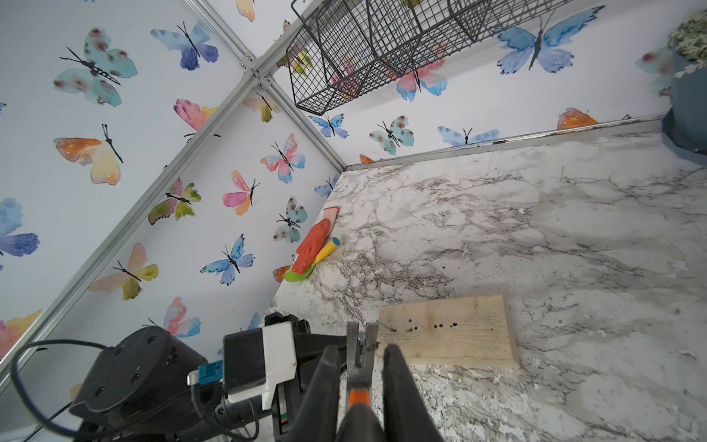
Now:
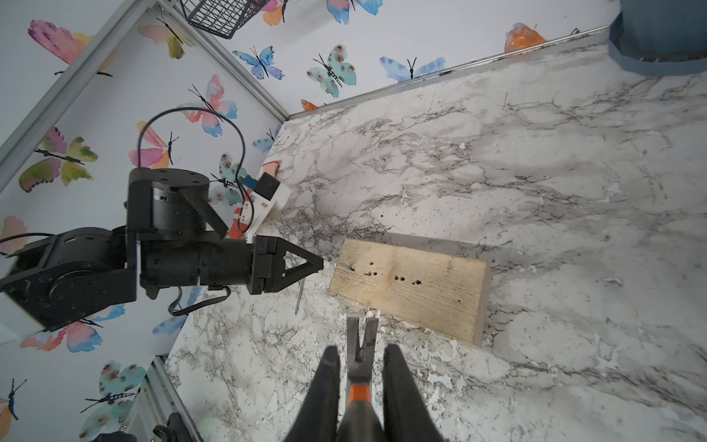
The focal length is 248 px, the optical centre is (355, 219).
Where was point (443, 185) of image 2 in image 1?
[504, 245]
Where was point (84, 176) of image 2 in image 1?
[190, 213]
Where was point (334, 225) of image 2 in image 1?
[396, 271]
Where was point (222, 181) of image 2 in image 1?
[287, 221]
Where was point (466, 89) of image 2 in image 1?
[522, 160]
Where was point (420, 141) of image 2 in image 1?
[479, 203]
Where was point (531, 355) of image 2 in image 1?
[607, 418]
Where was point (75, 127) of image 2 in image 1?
[190, 176]
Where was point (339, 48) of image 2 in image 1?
[402, 117]
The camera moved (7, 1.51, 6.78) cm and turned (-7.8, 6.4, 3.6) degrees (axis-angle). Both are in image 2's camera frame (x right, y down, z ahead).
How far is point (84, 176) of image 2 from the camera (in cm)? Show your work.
Same point in image 1: (190, 213)
Lens distortion: small
Without the rotation = (190, 213) rotated by (7.8, -6.4, -3.6) degrees = (143, 189)
Disparity in x = 143 − 84 = 59 px
Pixels from centre = 143 − 355 = -212 px
Depth = (focal length × move right − pixels from centre × move ahead) ÷ disparity = (248 × 7 − (-212) × 6.78) ÷ 59 = (1736 − (-1437.36)) ÷ 59 = 3173.36 ÷ 59 = 53.8 cm
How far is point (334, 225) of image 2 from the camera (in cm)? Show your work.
Same point in image 1: (396, 271)
Lens distortion: small
Without the rotation = (396, 271) rotated by (7.8, -6.4, -3.6) degrees = (369, 234)
Disparity in x = 369 − 334 = 35 px
Pixels from centre = 369 − 355 = 14 px
Depth = (focal length × move right − pixels from centre × move ahead) ÷ disparity = (248 × 7 − 14 × 6.78) ÷ 35 = (1736 − 94.92) ÷ 35 = 1641.08 ÷ 35 = 46.9 cm
